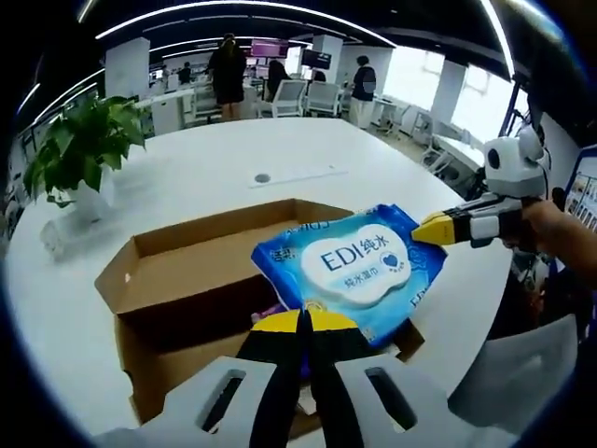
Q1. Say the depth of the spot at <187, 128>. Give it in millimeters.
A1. 2505 millimeters

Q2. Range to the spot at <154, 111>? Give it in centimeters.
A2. 180.2 centimeters

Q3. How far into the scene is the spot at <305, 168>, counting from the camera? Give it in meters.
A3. 0.547 meters

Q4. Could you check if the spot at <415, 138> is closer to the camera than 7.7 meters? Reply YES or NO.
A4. YES

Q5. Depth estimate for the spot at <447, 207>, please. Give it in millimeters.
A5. 524 millimeters

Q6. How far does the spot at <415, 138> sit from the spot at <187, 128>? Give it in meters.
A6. 4.961 meters

